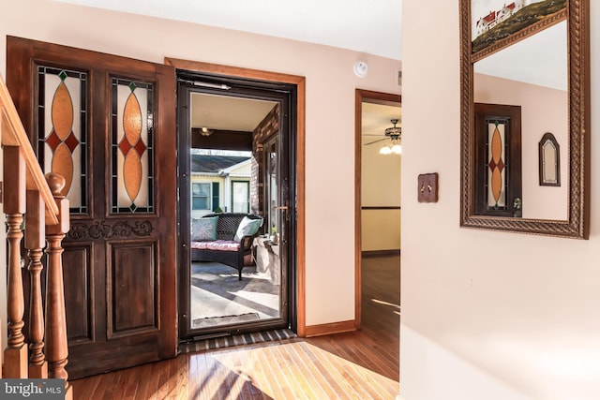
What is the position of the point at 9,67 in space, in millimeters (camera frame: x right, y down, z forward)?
(-1699, -774, 1824)

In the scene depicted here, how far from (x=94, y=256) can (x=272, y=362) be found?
4.66 ft

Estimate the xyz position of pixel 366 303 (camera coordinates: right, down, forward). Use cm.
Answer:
(76, 119, 359)

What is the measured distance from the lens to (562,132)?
0.92 m

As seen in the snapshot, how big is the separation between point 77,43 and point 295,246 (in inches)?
85.9

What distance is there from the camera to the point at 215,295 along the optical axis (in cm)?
348

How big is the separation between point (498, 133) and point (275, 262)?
243 cm

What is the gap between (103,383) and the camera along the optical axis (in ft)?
6.43

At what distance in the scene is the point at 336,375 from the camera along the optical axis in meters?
2.10

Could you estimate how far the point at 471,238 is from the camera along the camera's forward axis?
125 cm

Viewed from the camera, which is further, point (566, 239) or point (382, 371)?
point (382, 371)

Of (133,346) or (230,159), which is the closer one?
(133,346)

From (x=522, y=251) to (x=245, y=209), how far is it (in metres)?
3.42

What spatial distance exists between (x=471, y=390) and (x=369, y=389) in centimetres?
85

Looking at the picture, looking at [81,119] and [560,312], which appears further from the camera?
[81,119]

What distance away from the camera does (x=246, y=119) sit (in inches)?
140

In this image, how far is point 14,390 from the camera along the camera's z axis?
0.97 meters

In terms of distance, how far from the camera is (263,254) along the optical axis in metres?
3.59

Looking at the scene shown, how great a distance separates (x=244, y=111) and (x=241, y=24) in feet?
3.32

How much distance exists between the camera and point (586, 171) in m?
0.88

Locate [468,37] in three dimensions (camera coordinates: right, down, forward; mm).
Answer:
(679, -658, 1257)

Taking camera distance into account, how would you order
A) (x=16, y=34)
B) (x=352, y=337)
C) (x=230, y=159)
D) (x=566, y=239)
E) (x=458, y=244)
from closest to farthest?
(x=566, y=239), (x=458, y=244), (x=16, y=34), (x=352, y=337), (x=230, y=159)

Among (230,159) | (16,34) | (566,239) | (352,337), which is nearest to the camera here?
(566,239)
